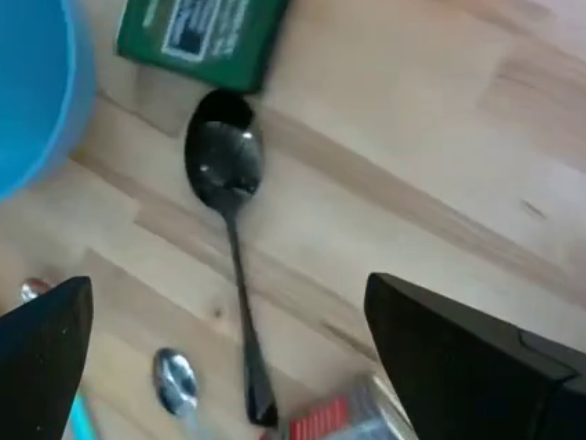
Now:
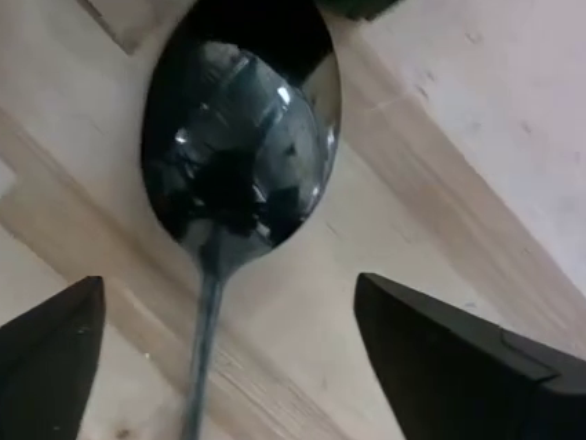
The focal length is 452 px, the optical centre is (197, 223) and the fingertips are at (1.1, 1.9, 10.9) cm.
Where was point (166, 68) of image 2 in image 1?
[190, 140]
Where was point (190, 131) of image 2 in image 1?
[207, 164]
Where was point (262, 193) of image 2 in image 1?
[243, 179]
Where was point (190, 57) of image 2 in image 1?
[200, 130]
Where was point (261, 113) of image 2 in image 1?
[237, 146]
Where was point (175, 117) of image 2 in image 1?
[198, 160]
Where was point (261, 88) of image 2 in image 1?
[235, 136]
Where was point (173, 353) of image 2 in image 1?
[225, 264]
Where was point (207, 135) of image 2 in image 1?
[216, 163]
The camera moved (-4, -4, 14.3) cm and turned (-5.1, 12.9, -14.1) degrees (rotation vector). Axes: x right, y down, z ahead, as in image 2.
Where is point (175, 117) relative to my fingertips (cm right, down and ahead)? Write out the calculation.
Same point in image 1: (198, 160)
Lens distortion: small
Corrected for the turn = (198, 160) rotated by (5.1, -12.9, 14.1) degrees = (116, 106)
Parallax in x = 116 - 175 = -59 px
Pixels from centre = 116 - 197 = -81 px
Depth = (focal length * move right - pixels from centre * move ahead) / parallax = (452 * (-4) - (-81) * 14.3) / (-59) = (-1808 - (-1158.3)) / (-59) = -649.7 / (-59) = 11.0 cm
Right of the camera = (x - centre x) * depth / focal length = (175 - 197) * 11.0 / 452 = -0.5 cm
Down from the camera = (y - centre y) * depth / focal length = (117 - 223) * 11.0 / 452 = -2.6 cm
Offset = (right, down, depth) - fingertips = (-0.5, -2.6, 11.0) - (1.1, 1.9, 10.9) = (-1.6, -4.5, 0.1) cm
Is that point where the fingertips would close? no
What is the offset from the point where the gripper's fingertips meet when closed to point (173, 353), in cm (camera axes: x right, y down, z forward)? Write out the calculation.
Same point in image 1: (225, 264)
Lens distortion: small
Corrected for the turn = (225, 264) rotated by (5.1, -12.9, 14.1) degrees = (118, 217)
Parallax in y = 217 - 353 = -136 px
Pixels from centre = 217 - 223 = -6 px
Depth = (focal length * move down - pixels from centre * move ahead) / parallax = (452 * (-4) - (-6) * 14.3) / (-136) = (-1808 - (-85.8)) / (-136) = -1722.2 / (-136) = 12.7 cm
Right of the camera = (x - centre x) * depth / focal length = (173 - 197) * 12.7 / 452 = -0.7 cm
Down from the camera = (y - centre y) * depth / focal length = (353 - 223) * 12.7 / 452 = 3.7 cm
Offset = (right, down, depth) - fingertips = (-0.7, 3.7, 12.7) - (1.1, 1.9, 10.9) = (-1.8, 1.8, 1.8) cm
Is that point where the fingertips would close? no
